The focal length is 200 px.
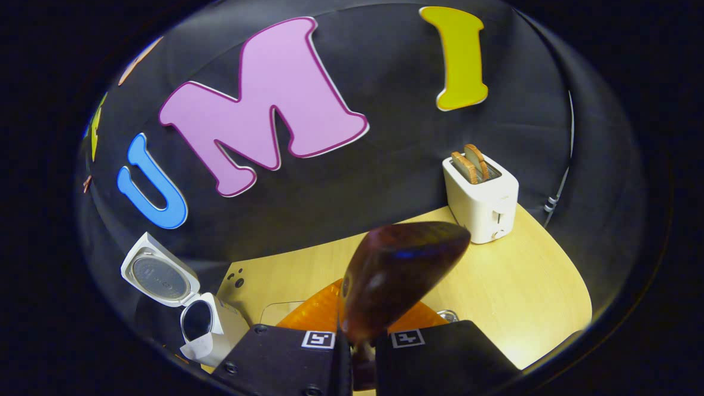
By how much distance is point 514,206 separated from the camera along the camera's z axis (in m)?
0.31

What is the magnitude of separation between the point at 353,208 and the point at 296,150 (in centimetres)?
23.5

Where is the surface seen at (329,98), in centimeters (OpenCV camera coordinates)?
(-3.8, -18.9, 28.3)

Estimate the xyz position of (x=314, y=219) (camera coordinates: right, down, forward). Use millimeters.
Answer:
(-103, 67, 518)

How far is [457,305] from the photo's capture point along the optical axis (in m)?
0.29

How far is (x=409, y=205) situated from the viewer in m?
0.53

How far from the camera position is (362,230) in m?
0.58

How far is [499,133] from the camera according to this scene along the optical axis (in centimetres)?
36.3

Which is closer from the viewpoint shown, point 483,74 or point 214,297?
point 483,74

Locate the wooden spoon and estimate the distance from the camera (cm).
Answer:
(398, 276), 5.0 cm

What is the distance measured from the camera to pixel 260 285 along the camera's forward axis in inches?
21.70

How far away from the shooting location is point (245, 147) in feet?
1.02

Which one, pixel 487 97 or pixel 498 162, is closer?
pixel 487 97

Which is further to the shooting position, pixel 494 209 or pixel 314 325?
pixel 494 209

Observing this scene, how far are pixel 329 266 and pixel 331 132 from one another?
0.42m

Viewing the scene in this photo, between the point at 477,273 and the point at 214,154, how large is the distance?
2.033 feet

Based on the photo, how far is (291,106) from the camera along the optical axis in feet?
0.92

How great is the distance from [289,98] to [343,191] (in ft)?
0.88
